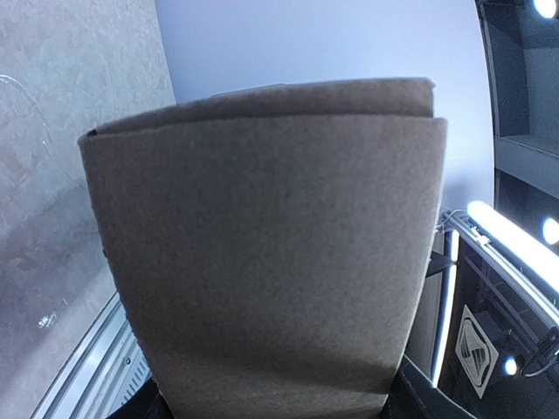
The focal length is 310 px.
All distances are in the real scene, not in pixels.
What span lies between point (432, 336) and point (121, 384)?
4291 mm

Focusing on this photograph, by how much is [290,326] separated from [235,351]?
0.045 feet

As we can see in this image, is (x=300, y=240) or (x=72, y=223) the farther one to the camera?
(x=72, y=223)

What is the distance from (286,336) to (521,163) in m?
3.168

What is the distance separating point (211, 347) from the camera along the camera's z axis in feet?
0.203

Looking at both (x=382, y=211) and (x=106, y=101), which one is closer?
(x=382, y=211)

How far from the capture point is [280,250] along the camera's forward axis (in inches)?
2.18

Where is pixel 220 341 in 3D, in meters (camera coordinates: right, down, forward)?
(-0.013, 0.028, 0.061)

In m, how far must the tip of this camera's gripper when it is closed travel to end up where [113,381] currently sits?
0.341

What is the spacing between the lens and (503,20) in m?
2.214

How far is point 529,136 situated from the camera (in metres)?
2.439

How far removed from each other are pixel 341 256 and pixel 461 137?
98.5cm

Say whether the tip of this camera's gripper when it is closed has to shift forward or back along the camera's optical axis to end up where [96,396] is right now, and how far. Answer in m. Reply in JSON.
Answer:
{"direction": "forward", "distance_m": 0.173}

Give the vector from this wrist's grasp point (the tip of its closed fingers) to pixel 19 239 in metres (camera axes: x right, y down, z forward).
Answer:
(-0.257, -0.022, 0.132)

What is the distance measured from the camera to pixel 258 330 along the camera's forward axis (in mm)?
61

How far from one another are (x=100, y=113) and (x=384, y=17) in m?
0.750

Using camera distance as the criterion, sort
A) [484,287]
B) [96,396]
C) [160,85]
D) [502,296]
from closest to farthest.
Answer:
[96,396]
[160,85]
[502,296]
[484,287]

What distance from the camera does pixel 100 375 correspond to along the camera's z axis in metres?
0.289

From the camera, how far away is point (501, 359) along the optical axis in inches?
106.48

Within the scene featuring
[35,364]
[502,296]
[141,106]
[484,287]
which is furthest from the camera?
[484,287]

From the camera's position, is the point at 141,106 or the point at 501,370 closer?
the point at 141,106

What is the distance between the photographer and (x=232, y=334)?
6.1cm

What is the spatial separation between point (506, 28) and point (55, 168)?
148.90 inches

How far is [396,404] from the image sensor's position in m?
0.073

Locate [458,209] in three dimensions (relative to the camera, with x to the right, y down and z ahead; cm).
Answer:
(59.1, -0.1, 91.3)

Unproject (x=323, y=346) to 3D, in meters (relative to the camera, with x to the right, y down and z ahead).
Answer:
(0.010, 0.031, 0.064)

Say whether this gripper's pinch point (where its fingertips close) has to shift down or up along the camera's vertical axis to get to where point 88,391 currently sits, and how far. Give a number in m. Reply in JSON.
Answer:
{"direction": "down", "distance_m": 0.154}
